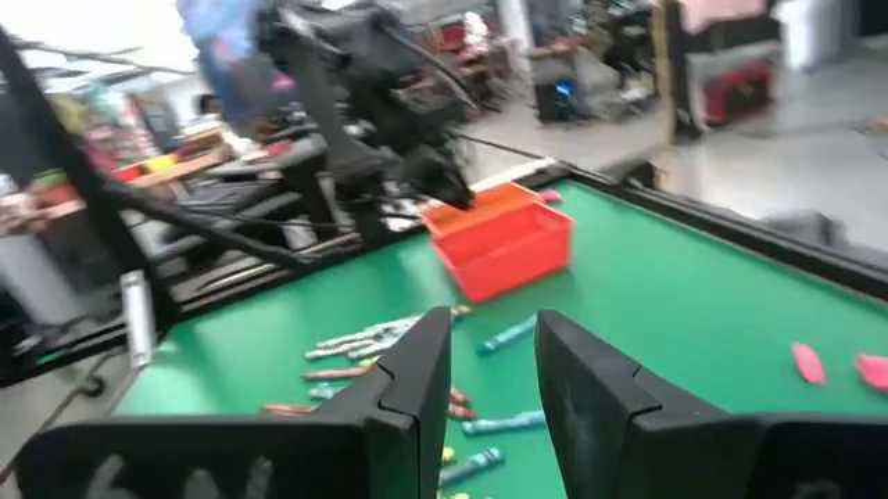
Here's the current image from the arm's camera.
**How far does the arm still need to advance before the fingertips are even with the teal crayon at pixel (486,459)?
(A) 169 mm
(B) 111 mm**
(A)

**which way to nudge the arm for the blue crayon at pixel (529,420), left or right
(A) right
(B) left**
(A)

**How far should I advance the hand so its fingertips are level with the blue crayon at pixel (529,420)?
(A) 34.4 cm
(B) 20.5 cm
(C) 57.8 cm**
(B)

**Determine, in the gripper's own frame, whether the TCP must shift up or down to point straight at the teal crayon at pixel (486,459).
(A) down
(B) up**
(A)

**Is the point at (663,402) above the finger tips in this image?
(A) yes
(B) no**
(B)

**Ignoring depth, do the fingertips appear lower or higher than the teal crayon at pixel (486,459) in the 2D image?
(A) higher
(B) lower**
(A)

